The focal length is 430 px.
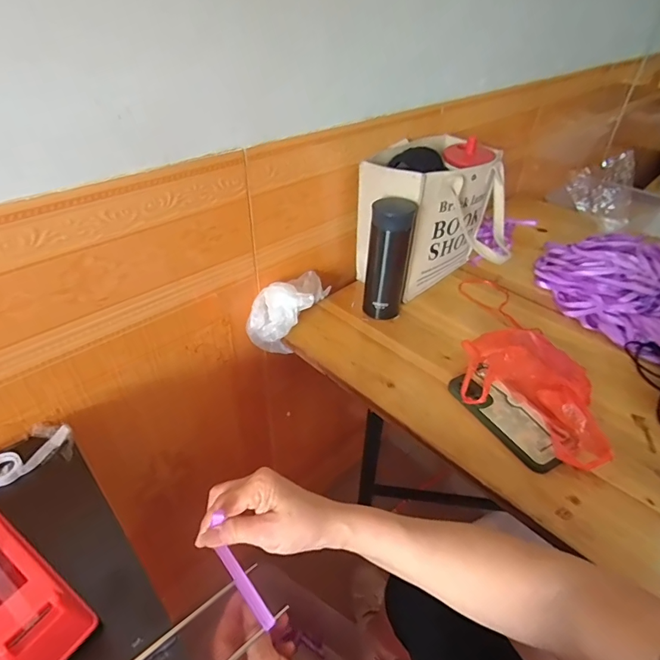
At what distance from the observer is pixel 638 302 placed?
0.71 meters

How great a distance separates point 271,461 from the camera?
0.96m

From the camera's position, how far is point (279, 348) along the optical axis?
29.67 inches

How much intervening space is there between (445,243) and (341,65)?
374 mm

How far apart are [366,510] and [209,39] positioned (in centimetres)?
55.1

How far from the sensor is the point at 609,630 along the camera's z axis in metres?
0.31

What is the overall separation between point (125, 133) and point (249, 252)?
23.9 centimetres

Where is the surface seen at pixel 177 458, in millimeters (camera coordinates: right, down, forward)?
(-272, 229, 771)

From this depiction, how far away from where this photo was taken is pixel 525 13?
1.05 metres

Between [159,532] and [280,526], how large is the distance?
19.33 inches

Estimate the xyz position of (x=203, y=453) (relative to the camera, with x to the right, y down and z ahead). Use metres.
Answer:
(-0.239, 0.234, 0.820)

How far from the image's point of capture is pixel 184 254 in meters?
0.58

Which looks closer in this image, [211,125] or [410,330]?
[211,125]

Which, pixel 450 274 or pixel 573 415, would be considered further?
pixel 450 274

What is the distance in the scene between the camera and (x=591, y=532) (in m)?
0.46

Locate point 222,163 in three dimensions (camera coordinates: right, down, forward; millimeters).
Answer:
(-139, -215, 558)

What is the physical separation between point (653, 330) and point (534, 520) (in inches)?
16.43

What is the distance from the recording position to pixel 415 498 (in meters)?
1.14

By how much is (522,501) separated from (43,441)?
1.808ft

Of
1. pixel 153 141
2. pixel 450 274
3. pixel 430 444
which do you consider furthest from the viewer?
pixel 450 274

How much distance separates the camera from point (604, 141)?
1.93 metres

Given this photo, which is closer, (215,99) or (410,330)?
(215,99)

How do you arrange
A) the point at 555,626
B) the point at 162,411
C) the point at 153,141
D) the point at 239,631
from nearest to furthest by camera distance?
the point at 555,626 < the point at 239,631 < the point at 153,141 < the point at 162,411
